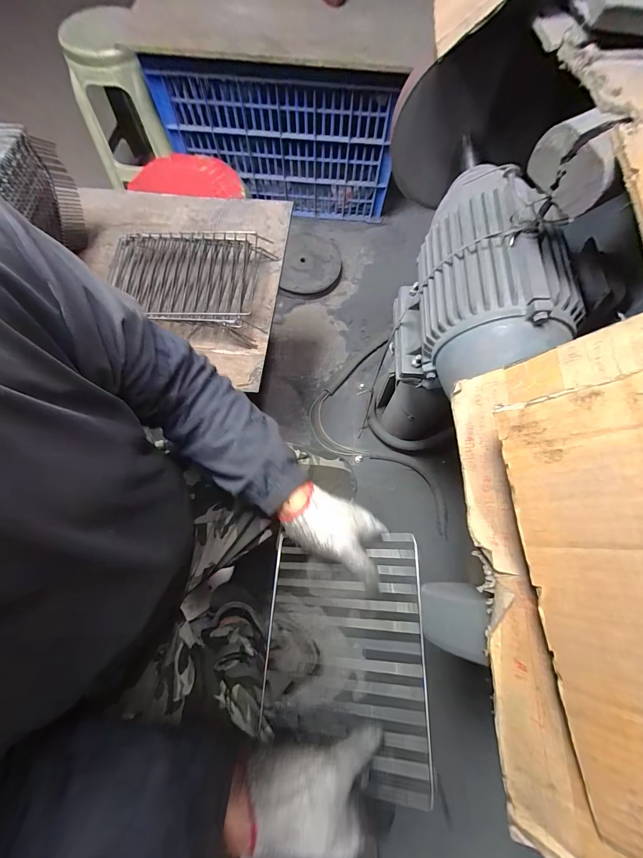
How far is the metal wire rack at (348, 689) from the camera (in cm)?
38.8
